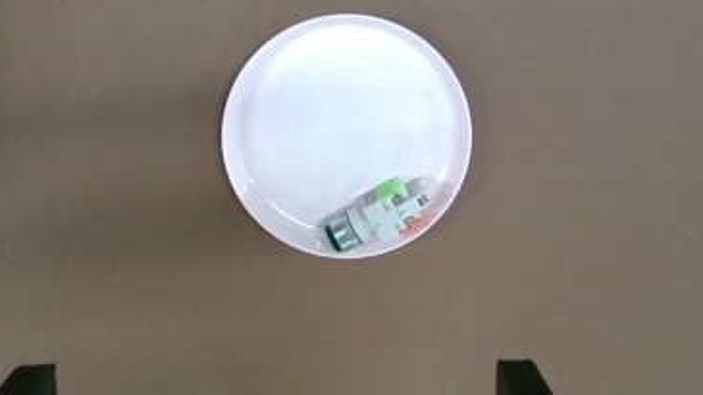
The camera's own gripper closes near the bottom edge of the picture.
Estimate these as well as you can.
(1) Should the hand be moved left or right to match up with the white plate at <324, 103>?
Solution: right
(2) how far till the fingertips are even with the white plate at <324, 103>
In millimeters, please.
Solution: 401 mm
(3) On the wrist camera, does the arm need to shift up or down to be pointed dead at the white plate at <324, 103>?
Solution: up
